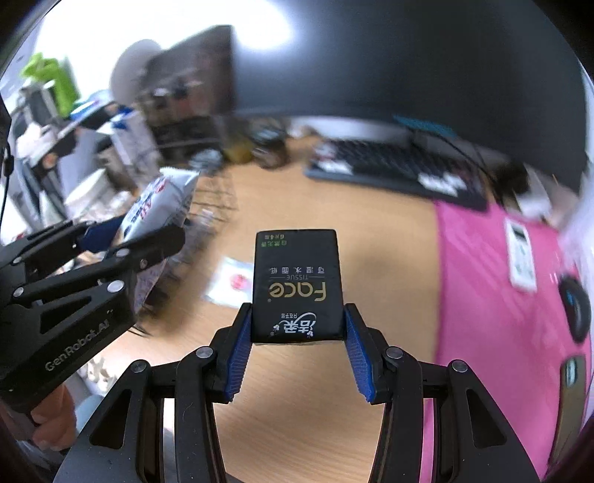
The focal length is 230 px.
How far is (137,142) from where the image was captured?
1.194 ft

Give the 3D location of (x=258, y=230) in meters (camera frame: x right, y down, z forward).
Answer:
(-0.054, -0.028, 0.320)

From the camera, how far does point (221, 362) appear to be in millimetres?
73

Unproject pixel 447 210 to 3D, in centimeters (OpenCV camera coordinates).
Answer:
(22.7, -6.0, 28.6)

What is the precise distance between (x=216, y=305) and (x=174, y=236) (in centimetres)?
15.3

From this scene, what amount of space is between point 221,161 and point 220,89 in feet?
0.54

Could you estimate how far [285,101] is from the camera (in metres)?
0.27

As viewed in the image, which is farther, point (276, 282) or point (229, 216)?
point (229, 216)

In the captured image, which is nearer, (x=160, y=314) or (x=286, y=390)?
(x=286, y=390)

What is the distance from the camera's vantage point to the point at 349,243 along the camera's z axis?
0.28 metres

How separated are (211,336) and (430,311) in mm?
239

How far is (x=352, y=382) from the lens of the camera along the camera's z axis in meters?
0.18

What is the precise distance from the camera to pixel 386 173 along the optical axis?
32.7 cm

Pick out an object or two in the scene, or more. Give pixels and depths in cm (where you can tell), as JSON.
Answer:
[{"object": "black mouse", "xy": [575, 308]}, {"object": "white remote", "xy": [522, 256]}, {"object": "wooden desk", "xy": [316, 208], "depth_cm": 33.1}, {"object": "pink mat", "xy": [479, 260], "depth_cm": 22.7}, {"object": "black tissue pack", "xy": [297, 286], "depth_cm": 11.4}]

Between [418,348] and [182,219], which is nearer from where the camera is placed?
[182,219]

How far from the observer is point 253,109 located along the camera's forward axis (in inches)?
11.69

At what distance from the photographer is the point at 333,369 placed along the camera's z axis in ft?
0.63

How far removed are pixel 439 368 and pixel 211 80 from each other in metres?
0.53
